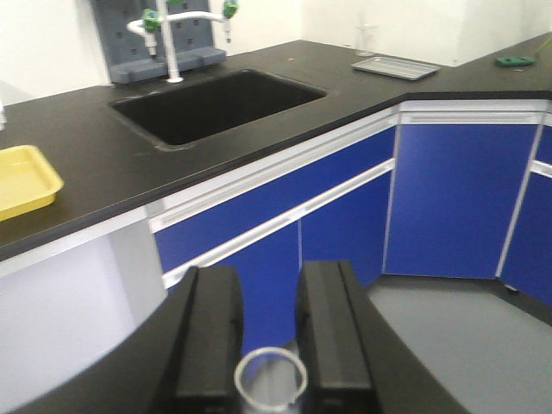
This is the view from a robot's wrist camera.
[request] distance the surface at x=140, y=55 and the surface at x=281, y=304
[m]
[reply] It comes to 0.90 m.
[request] From where the camera stands, is the surface at x=504, y=205 or the surface at x=267, y=242 closer?
[reply] Looks like the surface at x=267, y=242.
[request] Find the real distance, not the image one, between the surface at x=77, y=189 and the surface at x=400, y=172. [m]
[reply] 0.94 m
[request] How far is the surface at x=267, y=242 located from the surface at x=96, y=233 in m?
[reply] Looks like 0.44 m.
[request] Let me know the depth of the surface at x=140, y=55. [m]
[reply] About 1.38 m from the camera.
[request] Looking at this photo, what's the depth of the surface at x=281, y=304 in m?
[reply] I'd say 1.20 m.
[request] Compute the depth difference, the surface at x=400, y=172 minus the surface at x=96, y=233. [m]
[reply] 0.60 m farther.
